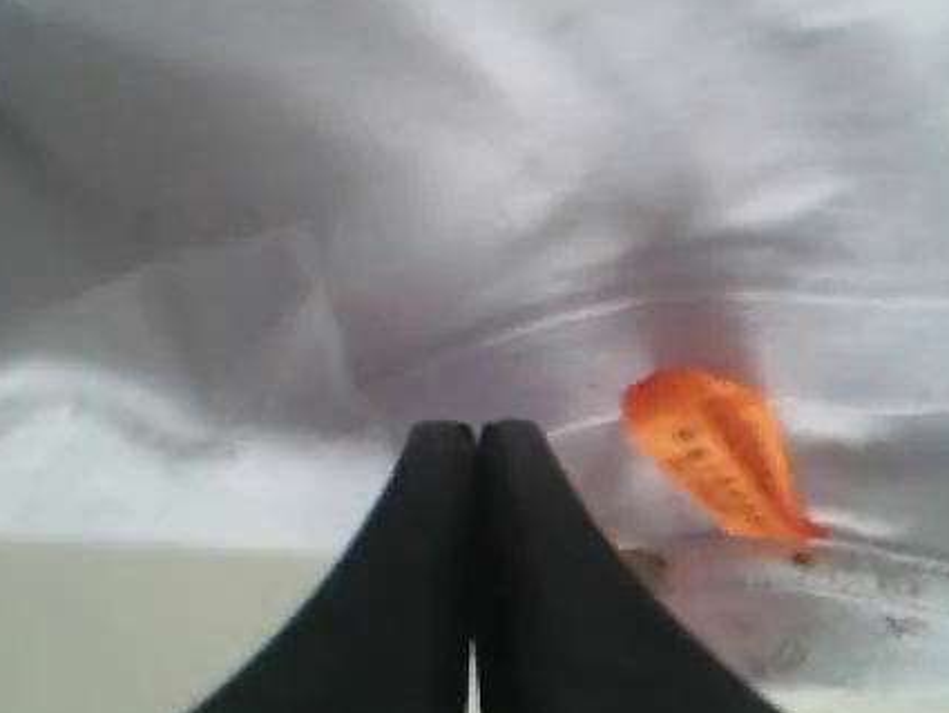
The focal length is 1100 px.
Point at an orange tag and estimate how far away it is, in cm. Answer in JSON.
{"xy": [711, 432], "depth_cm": 16.3}
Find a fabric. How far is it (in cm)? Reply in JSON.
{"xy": [621, 56], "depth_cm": 17.0}
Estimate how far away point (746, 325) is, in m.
0.18
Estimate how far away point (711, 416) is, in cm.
16.4
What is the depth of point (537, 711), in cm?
6.7
